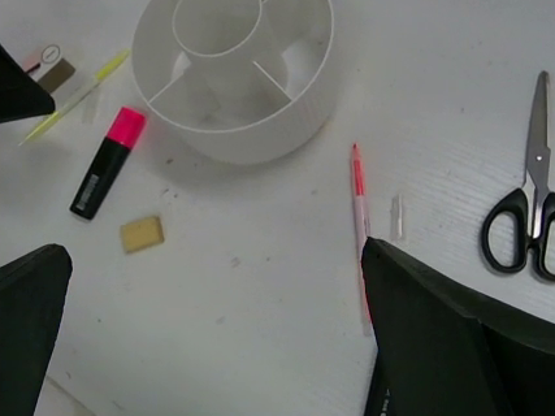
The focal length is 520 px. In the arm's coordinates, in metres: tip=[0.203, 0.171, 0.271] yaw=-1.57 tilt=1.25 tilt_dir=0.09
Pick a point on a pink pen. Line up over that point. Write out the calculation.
Pink pen: at (361, 209)
Spot straight below the gripper: (320, 329)
Offset right in the picture ≈ 0.038 m
Offset up in the picture ≈ 0.086 m
Picture right, in the arm's axes = (cos(yaw), sin(yaw)) = (cos(-1.57), sin(-1.57)) = (0.001, -1.000)
Picture up, in the arm's axes = (-sin(yaw), cos(yaw)) = (1.000, 0.001)
Move = offset right × picture right + offset up × picture up = 0.038 × (0.001, -1.000) + 0.086 × (1.000, 0.001) = (0.086, -0.038) m
New position = tip + move = (0.203, 0.171) + (0.086, -0.038) = (0.289, 0.133) m
Length of the move = √(0.086² + (-0.038)²) = 0.094 m
Already lined up (within 0.02 m)? 0.094 ≥ 0.02, so no
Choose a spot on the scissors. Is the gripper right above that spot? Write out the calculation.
Scissors: at (532, 229)
Spot straight below the gripper: (320, 329)
Offset right in the picture ≈ 0.150 m
Offset up in the picture ≈ 0.059 m
Picture right, in the arm's axes = (cos(yaw), sin(yaw)) = (cos(-1.57), sin(-1.57)) = (0.001, -1.000)
Picture up, in the arm's axes = (-sin(yaw), cos(yaw)) = (1.000, 0.001)
Move = offset right × picture right + offset up × picture up = 0.150 × (0.001, -1.000) + 0.059 × (1.000, 0.001) = (0.059, -0.150) m
New position = tip + move = (0.203, 0.171) + (0.059, -0.150) = (0.262, 0.021) m
Length of the move = √(0.059² + (-0.150)²) = 0.161 m
Lined up (within 0.02 m)? 0.161 ≥ 0.02, so no
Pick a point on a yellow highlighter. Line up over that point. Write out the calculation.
Yellow highlighter: at (113, 65)
Spot straight below the gripper: (320, 329)
Offset right in the picture ≈ -0.178 m
Offset up in the picture ≈ 0.252 m
Picture right, in the arm's axes = (cos(yaw), sin(yaw)) = (cos(-1.57), sin(-1.57)) = (0.001, -1.000)
Picture up, in the arm's axes = (-sin(yaw), cos(yaw)) = (1.000, 0.001)
Move = offset right × picture right + offset up × picture up = -0.178 × (0.001, -1.000) + 0.252 × (1.000, 0.001) = (0.252, 0.178) m
New position = tip + move = (0.203, 0.171) + (0.252, 0.178) = (0.455, 0.349) m
Length of the move = √(0.252² + 0.178²) = 0.309 m
Already lined up (within 0.02 m)? 0.309 ≥ 0.02, so no
